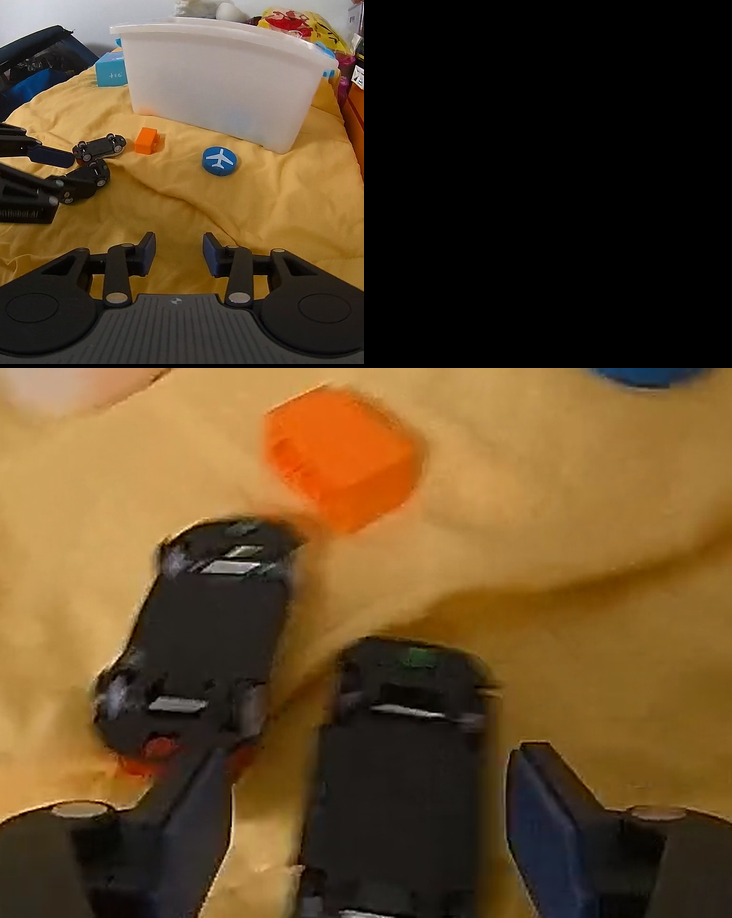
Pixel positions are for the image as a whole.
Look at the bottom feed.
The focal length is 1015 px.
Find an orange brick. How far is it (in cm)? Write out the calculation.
Location: (340, 455)
Opposite edges: (291, 401), (396, 506)
Apparent size = √((396 - 291)² + (506 - 401)²) = 148 px
Actual size ≈ 3.4 cm
Depth = focal length × actual size / apparent size = 1015 × 3.4 / 148 = 23.3 cm
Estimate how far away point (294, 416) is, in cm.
22.2
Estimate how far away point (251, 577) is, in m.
0.196
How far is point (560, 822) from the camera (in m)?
0.112
